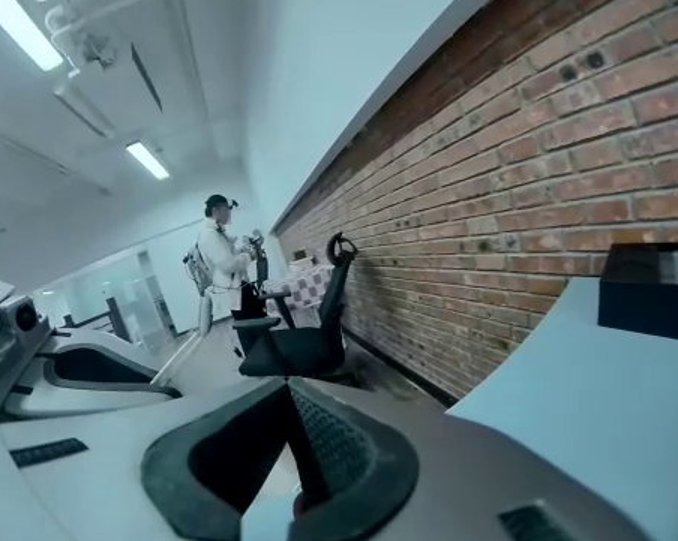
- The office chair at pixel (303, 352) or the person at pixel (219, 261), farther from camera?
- the person
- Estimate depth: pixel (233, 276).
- 172 cm
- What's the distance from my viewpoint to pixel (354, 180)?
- 121 cm
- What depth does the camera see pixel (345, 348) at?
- 200 cm
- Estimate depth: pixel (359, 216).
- 130 cm
